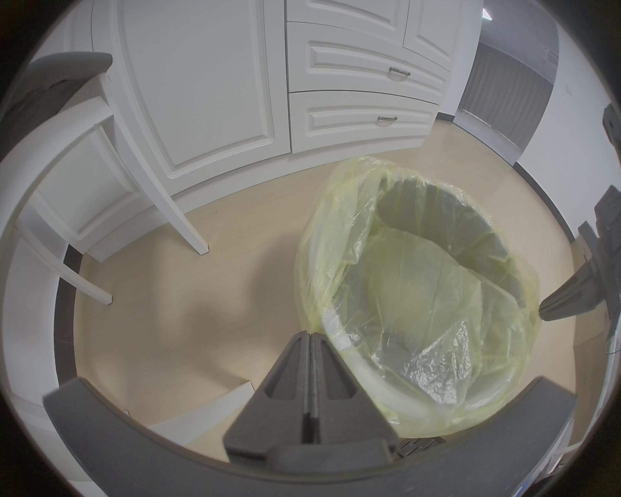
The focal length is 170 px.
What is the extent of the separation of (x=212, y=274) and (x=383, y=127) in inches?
30.45

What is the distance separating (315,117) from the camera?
41.5 cm

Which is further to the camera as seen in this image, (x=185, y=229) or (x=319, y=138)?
(x=319, y=138)

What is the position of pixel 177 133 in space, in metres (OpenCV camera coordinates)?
(-0.306, -0.268, 0.275)

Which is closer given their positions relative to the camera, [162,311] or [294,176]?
[162,311]

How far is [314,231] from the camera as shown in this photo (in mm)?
106

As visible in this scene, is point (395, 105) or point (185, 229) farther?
point (395, 105)

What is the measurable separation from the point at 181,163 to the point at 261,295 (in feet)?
1.282

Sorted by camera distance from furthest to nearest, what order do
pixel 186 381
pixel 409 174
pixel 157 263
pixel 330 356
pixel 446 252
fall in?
pixel 157 263 → pixel 186 381 → pixel 446 252 → pixel 409 174 → pixel 330 356

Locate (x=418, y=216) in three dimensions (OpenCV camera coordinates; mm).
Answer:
(132, -39, 180)

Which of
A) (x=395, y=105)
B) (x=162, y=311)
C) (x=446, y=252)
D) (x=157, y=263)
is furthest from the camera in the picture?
(x=395, y=105)

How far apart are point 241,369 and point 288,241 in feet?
0.971

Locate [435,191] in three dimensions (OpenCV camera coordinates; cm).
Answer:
(14.3, -6.6, 15.8)

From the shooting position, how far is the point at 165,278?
345mm

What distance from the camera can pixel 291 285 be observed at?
1.143ft

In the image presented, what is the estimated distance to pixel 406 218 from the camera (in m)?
0.186

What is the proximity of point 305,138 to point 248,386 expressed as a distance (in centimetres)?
63.0

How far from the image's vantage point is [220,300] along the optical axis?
1.068 ft

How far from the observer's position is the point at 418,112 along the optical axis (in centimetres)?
53.3

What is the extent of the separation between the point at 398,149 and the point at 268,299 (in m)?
0.872

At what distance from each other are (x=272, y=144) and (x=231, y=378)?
574mm

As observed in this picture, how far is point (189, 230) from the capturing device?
1.030 ft

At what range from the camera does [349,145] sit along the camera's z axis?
1.837 ft
